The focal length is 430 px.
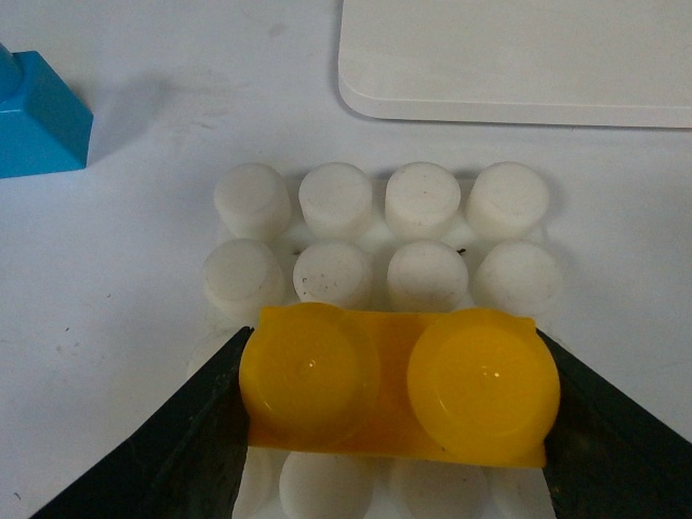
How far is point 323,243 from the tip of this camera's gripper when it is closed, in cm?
6.0

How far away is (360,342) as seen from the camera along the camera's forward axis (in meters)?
0.078

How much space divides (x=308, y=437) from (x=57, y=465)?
0.402 ft

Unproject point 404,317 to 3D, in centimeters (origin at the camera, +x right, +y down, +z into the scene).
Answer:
(1.3, 1.1, 9.1)

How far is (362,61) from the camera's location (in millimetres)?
199

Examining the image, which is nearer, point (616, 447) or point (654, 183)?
point (616, 447)

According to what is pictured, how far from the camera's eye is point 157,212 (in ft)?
0.611

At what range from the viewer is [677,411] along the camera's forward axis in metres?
0.151

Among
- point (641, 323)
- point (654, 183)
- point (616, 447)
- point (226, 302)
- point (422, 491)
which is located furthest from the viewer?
point (654, 183)

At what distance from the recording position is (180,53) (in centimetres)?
22.5

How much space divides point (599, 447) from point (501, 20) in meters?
0.201

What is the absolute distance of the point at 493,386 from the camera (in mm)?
73

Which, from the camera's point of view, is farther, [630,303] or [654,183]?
[654,183]

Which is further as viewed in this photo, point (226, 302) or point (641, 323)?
point (641, 323)

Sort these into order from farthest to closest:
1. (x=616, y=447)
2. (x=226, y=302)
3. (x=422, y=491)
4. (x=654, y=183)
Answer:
(x=654, y=183)
(x=226, y=302)
(x=422, y=491)
(x=616, y=447)

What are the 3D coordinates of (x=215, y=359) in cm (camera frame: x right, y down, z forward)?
(-2.6, 1.9, 8.6)

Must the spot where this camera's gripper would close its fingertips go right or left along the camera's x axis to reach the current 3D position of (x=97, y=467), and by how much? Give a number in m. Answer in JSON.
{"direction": "left", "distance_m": 0.045}

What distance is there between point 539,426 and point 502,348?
0.55 inches

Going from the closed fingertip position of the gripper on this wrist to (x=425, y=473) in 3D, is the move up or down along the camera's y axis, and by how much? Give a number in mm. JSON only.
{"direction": "down", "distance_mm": 39}

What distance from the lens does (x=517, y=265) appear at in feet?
0.480

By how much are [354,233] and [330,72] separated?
0.337 ft

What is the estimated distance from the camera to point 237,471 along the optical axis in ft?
0.278

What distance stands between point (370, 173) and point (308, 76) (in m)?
0.067

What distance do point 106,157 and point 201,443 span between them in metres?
0.176

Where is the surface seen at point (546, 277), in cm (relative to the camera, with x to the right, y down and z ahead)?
(6.8, 0.4, 14.4)

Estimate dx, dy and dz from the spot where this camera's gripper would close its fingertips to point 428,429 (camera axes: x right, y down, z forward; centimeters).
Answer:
(0.4, 1.0, -2.7)

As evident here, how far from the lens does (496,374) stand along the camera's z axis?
0.239ft
